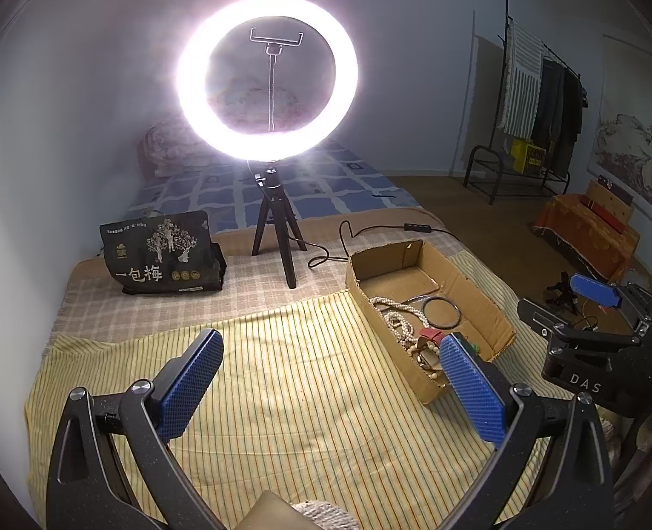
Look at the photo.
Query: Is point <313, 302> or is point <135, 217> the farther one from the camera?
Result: Farther: point <135, 217>
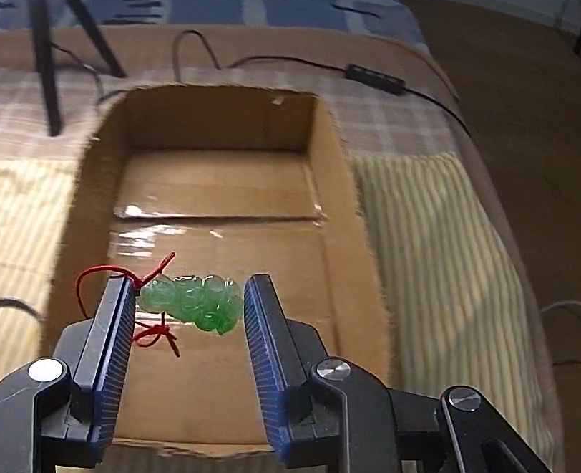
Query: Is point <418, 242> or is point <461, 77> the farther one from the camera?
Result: Farther: point <461, 77>
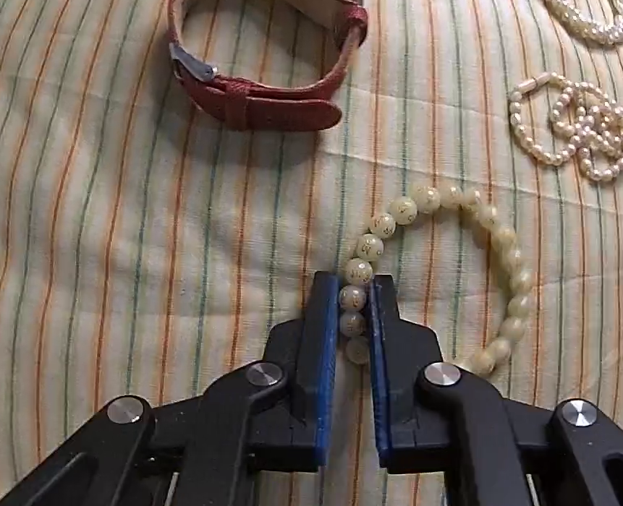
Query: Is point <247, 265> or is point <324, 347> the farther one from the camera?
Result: Farther: point <247, 265>
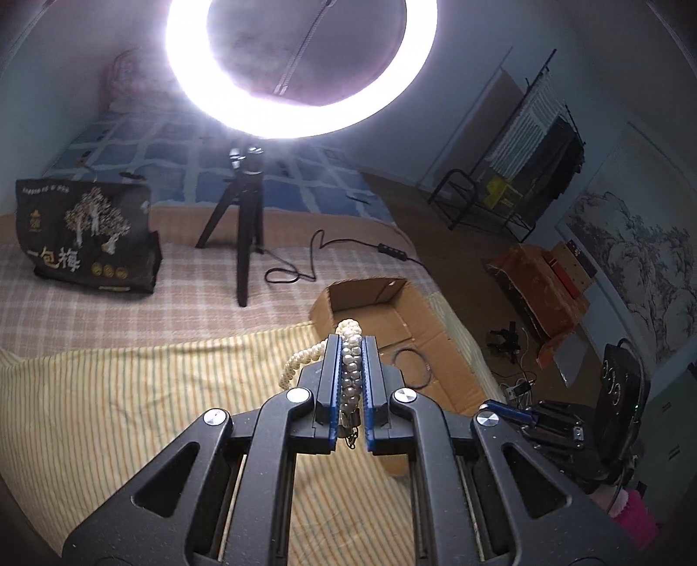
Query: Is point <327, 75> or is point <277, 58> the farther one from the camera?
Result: Farther: point <327, 75>
